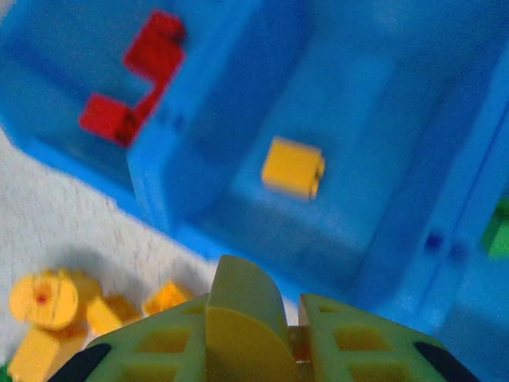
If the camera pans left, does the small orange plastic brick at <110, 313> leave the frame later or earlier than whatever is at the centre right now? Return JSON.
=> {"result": "later"}
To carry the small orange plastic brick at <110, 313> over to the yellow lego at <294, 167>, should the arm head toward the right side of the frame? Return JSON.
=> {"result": "yes"}
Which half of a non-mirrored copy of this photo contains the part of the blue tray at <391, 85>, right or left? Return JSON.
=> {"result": "right"}
